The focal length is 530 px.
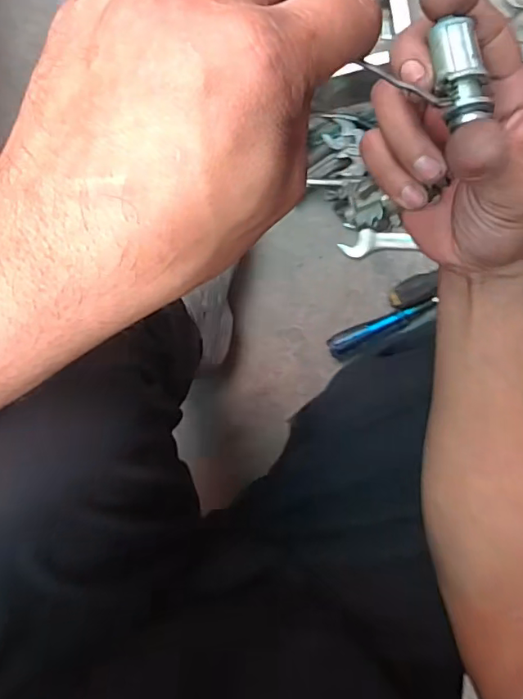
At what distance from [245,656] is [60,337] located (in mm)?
250

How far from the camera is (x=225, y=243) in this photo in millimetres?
146

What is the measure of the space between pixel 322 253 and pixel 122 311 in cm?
56.1

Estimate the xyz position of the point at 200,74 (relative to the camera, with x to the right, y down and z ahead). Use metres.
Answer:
(-0.015, -0.066, 0.116)

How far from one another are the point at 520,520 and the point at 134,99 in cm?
29.2

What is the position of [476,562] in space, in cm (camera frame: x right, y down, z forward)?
(12.3, 11.3, 32.1)

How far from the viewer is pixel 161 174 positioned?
0.410 ft

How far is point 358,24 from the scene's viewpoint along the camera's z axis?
12.9cm

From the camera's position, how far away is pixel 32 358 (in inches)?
5.85

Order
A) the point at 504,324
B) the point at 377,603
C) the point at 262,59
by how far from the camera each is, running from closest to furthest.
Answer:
1. the point at 262,59
2. the point at 504,324
3. the point at 377,603

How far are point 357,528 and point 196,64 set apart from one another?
0.344 meters

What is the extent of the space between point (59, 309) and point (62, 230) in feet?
0.067

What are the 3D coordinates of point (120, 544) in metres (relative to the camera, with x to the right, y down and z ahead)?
(-0.072, 0.095, 0.317)

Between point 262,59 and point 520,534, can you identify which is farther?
point 520,534

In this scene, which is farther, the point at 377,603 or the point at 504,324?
the point at 377,603

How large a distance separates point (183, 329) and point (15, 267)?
0.239 metres

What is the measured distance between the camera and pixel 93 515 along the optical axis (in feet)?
0.937

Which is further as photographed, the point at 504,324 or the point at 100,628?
the point at 100,628

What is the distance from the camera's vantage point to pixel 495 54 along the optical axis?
0.643 ft

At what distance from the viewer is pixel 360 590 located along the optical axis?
1.225ft

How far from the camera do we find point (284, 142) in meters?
0.131

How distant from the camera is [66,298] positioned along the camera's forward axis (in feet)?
0.459

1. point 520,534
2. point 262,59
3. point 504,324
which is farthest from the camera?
point 520,534
